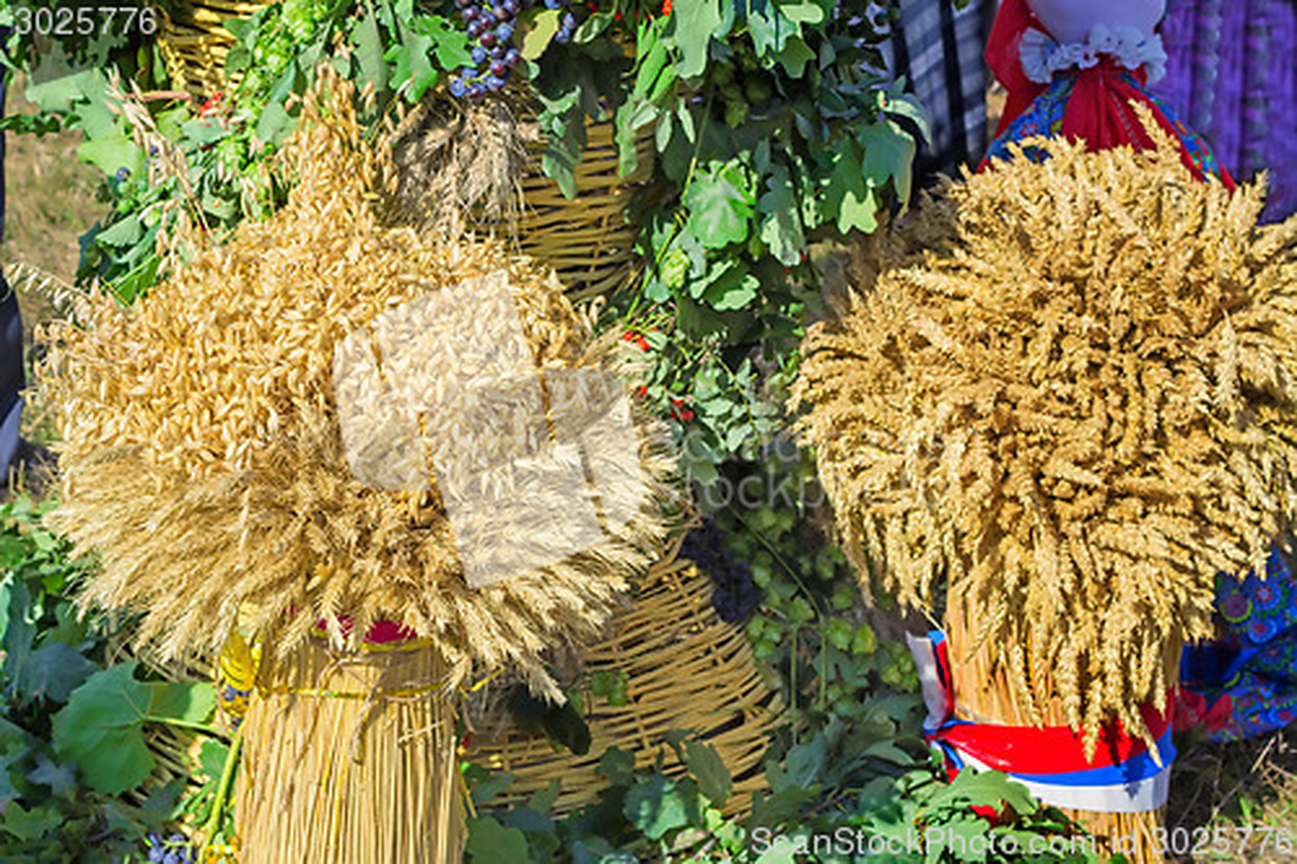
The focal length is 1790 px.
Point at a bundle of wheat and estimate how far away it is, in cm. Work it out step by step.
Location: (354, 481)
Endpoints: (307, 99), (447, 854)
Span in pixels = sqrt((447 - 307)^2 + (854 - 99)^2) = 768 px
Physical span ≈ 52.1 cm
Distance from the camera = focal length * physical span / span in pixels = 1790 * 52.1 / 768 = 121.4 cm
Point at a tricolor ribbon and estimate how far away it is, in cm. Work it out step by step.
Location: (1046, 748)
Endpoints: (924, 701), (1166, 792)
Span in pixels = sqrt((1166 - 924)^2 + (792 - 701)^2) = 259 px
Physical span ≈ 22.3 cm
Distance from the camera = focal length * physical span / span in pixels = 1790 * 22.3 / 259 = 154.1 cm
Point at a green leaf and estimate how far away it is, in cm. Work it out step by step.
Location: (107, 730)
Endpoints: (107, 670), (107, 792)
Span in pixels = 792 - 670 = 122 px
Physical span ≈ 10.8 cm
Distance from the camera = focal length * physical span / span in pixels = 1790 * 10.8 / 122 = 158.5 cm
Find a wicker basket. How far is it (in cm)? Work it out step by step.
Location: (660, 699)
Endpoints: (486, 805), (745, 644)
Span in pixels = sqrt((745 - 486)^2 + (805 - 644)^2) = 305 px
Physical span ≈ 29.5 cm
Distance from the camera = focal length * physical span / span in pixels = 1790 * 29.5 / 305 = 173.1 cm
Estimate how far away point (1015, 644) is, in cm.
149.9
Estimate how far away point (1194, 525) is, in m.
1.406
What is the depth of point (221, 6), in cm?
154.1
